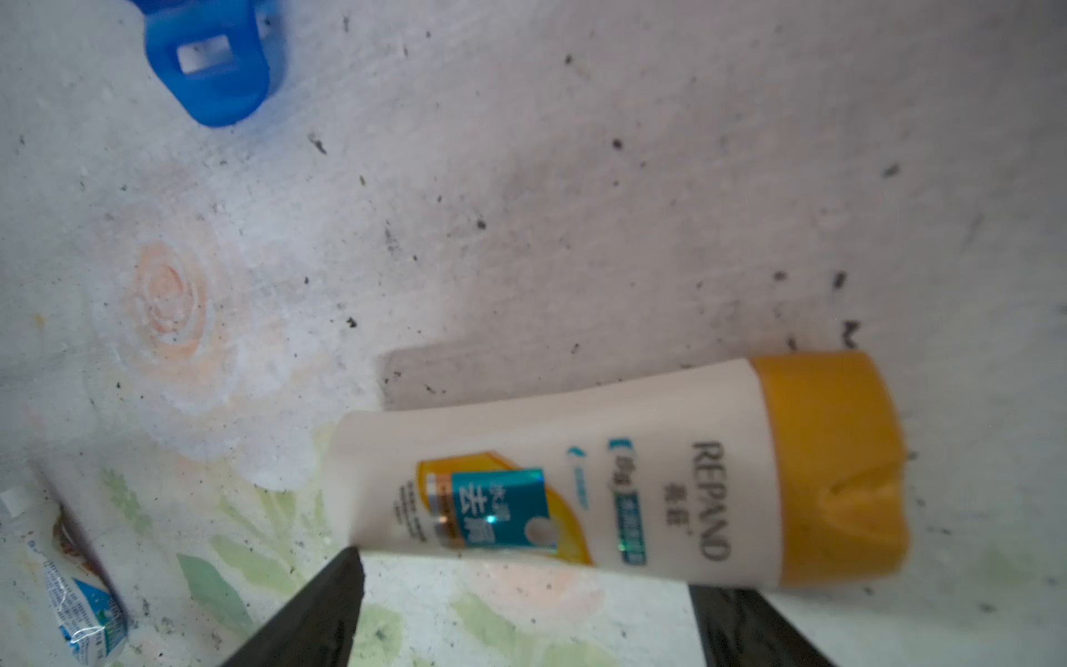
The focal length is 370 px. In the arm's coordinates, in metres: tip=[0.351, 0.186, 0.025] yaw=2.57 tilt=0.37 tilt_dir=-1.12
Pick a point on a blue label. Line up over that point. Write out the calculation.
Blue label: at (502, 501)
Spot straight below the gripper: (545, 512)
Offset right in the image ~ -0.002 m
Offset up in the image ~ 0.022 m
Image right, in the arm's axes = (cos(yaw), sin(yaw)) = (cos(2.57), sin(2.57)) = (-0.841, 0.541)
Image up, in the arm's axes = (-sin(yaw), cos(yaw)) = (-0.541, -0.841)
Move = offset right * image right + offset up * image up = -0.002 * (-0.841, 0.541) + 0.022 * (-0.541, -0.841) = (-0.010, -0.020) m
New position = tip + move = (0.351, 0.186) + (-0.010, -0.020) = (0.341, 0.166) m
Length of the move = sqrt((-0.010)**2 + (-0.020)**2) = 0.022 m
Lined up before the move (within 0.02 m)? 0.022 >= 0.02, so no
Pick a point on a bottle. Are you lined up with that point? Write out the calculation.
Bottle: at (724, 473)
Spot straight below the gripper: (545, 512)
Offset right in the image ~ 0.040 m
Offset up in the image ~ 0.036 m
Image right, in the arm's axes = (cos(yaw), sin(yaw)) = (cos(2.57), sin(2.57)) = (-0.841, 0.541)
Image up, in the arm's axes = (-sin(yaw), cos(yaw)) = (-0.541, -0.841)
Move = offset right * image right + offset up * image up = 0.040 * (-0.841, 0.541) + 0.036 * (-0.541, -0.841) = (-0.053, -0.009) m
New position = tip + move = (0.351, 0.186) + (-0.053, -0.009) = (0.298, 0.177) m
Length of the move = sqrt((-0.053)**2 + (-0.009)**2) = 0.054 m
Lined up (within 0.02 m)? 0.054 >= 0.02, so no
